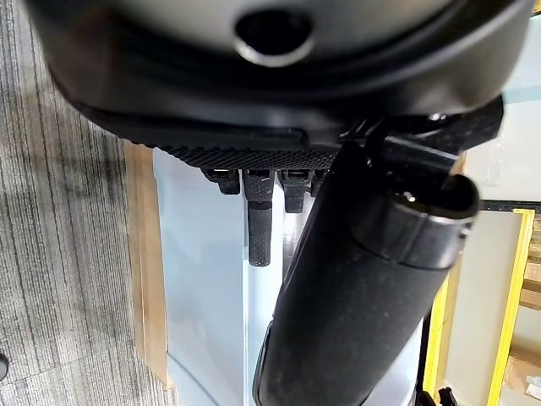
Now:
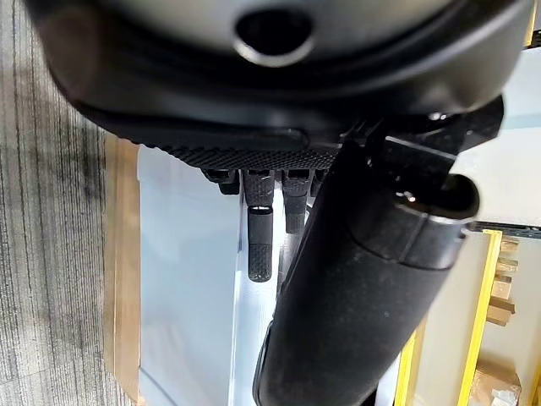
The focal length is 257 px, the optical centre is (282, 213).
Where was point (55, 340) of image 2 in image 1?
[91, 330]
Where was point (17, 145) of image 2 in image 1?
[44, 151]
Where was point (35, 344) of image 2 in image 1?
[73, 334]
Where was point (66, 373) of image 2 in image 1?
[102, 360]
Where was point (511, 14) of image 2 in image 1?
on the gripper
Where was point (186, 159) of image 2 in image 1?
on the gripper
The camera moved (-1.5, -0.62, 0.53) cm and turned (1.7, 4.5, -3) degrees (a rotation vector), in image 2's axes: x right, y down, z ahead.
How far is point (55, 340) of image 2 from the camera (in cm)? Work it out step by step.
Same point in image 1: (91, 330)
Lens distortion: small
Without the rotation = (91, 330) rotated by (-1.7, -4.5, 3) degrees = (48, 336)
Disparity in x = 48 - 55 = -7 px, too small to triangulate
Estimated depth ≈ 43.4 cm
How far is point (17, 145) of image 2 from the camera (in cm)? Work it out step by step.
Same point in image 1: (44, 151)
Lens distortion: small
Without the rotation = (44, 151) rotated by (-1.7, -4.5, 3) degrees = (9, 141)
Disparity in x = 9 - 17 = -8 px, too small to triangulate
Estimated depth ≈ 38.2 cm
